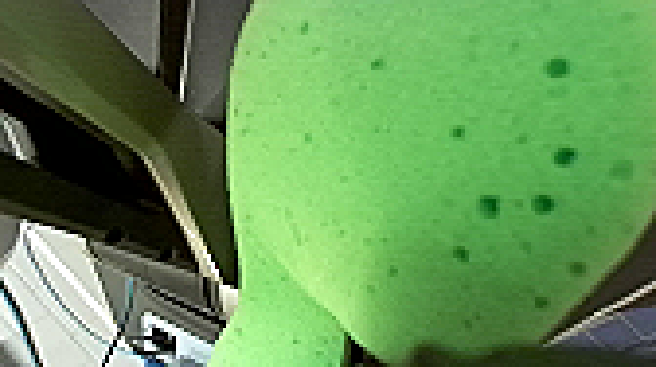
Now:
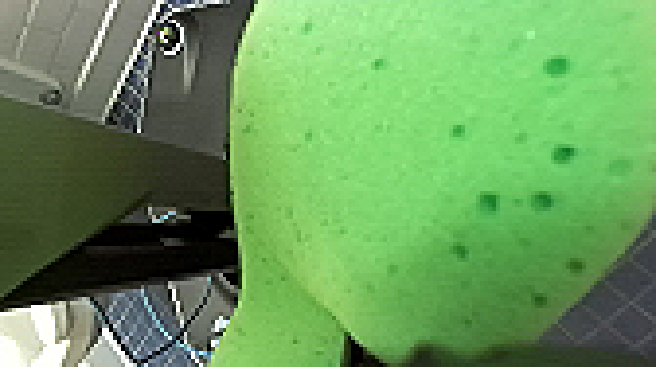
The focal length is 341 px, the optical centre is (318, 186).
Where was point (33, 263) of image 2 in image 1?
out of view
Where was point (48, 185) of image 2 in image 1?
out of view
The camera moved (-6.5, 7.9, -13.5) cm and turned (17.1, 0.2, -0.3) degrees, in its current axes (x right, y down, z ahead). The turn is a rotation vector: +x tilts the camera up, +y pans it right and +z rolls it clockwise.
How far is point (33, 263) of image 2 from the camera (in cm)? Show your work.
In image 1: out of view, so can't triangulate
Depth by eye ≈ 12.2 cm
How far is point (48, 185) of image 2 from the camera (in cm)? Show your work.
In image 1: out of view, so can't triangulate
Depth by eye ≈ 12.3 cm
